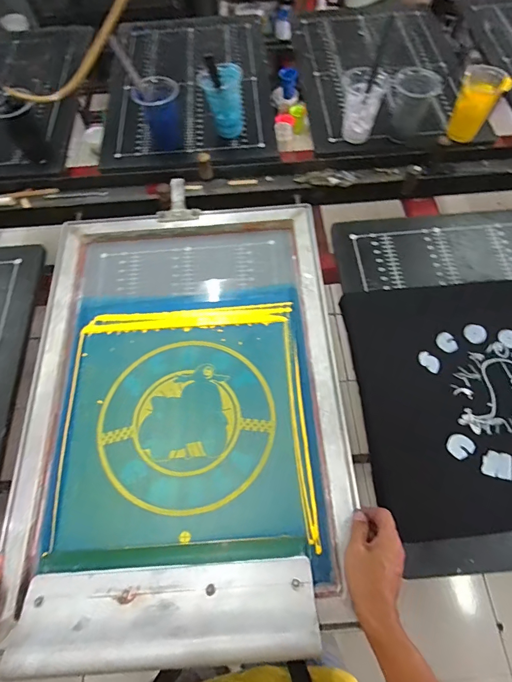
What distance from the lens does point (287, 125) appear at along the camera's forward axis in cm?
202.2

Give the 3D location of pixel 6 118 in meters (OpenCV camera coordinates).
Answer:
(-0.517, -0.463, 0.809)

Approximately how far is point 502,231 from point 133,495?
802 millimetres

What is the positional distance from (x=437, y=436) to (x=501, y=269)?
353mm

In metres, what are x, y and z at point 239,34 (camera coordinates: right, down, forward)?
(-0.048, -0.874, 1.109)

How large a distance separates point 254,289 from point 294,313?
9.0 centimetres

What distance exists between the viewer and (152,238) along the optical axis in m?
0.758

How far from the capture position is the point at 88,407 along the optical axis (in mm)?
613

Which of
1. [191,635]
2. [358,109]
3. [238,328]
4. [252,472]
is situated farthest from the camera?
[358,109]

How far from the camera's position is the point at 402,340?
0.649 metres

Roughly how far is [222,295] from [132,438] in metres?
0.287

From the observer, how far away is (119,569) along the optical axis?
499mm

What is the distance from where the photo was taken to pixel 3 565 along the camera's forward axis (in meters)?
0.498

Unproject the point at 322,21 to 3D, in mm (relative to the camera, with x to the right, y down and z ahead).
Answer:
(191, -910, 1109)

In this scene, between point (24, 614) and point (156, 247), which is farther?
point (156, 247)

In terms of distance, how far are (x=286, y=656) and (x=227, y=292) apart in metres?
0.524

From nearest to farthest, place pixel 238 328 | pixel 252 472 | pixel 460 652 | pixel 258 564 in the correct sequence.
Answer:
pixel 258 564 < pixel 252 472 < pixel 238 328 < pixel 460 652

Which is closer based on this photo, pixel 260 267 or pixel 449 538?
pixel 449 538

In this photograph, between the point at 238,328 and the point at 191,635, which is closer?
the point at 191,635

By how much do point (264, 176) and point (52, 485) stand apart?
70.0cm

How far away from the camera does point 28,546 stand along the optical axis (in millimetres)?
521

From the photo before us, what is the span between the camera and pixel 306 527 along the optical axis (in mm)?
529

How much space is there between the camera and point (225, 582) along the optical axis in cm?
47.9
